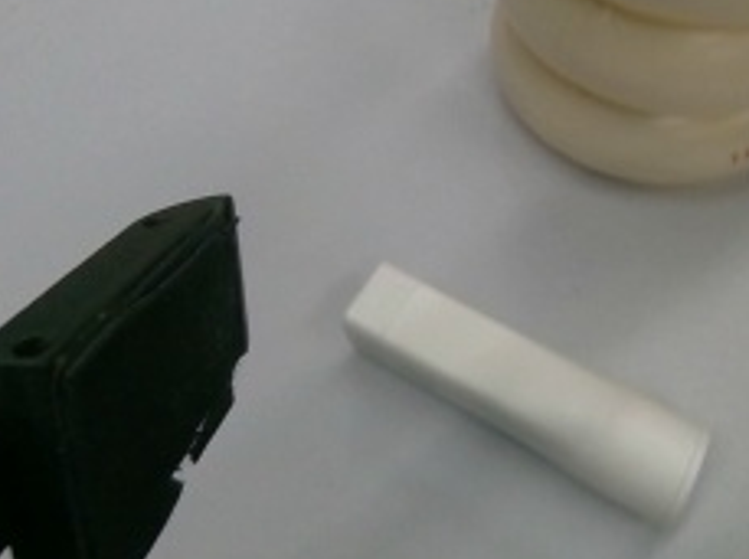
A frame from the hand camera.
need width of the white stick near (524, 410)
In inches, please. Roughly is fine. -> About 1 inch
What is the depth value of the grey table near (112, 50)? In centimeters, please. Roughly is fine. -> About 25 centimeters
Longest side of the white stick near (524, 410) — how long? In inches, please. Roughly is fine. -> About 3 inches
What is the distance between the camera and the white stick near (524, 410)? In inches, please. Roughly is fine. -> About 6 inches
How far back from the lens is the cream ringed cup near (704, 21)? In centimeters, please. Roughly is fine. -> About 15 centimeters
